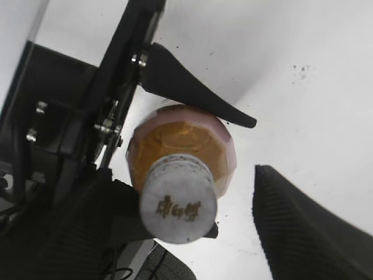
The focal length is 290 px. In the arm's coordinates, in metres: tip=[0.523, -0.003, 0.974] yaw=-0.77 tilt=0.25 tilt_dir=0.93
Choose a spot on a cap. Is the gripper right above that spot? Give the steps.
Cap: at (178, 201)
Going straight down, the gripper lands at: (185, 189)
Offset right in the image ≈ -0.003 m
Offset up in the image ≈ 0.004 m
Image right, in the arm's axes = (cos(yaw), sin(yaw)) = (cos(-0.77), sin(-0.77)) = (0.718, -0.696)
Image up, in the arm's axes = (-sin(yaw), cos(yaw)) = (0.696, 0.718)
Move = offset right × image right + offset up × image up = -0.003 × (0.718, -0.696) + 0.004 × (0.696, 0.718) = (0.001, 0.005) m
New position = tip + move = (0.523, -0.003) + (0.001, 0.005) = (0.524, 0.002) m
Distance to move = √(0.001² + 0.005²) = 0.005 m
Lined up (within 0.02 m)? 0.005 < 0.02, so yes
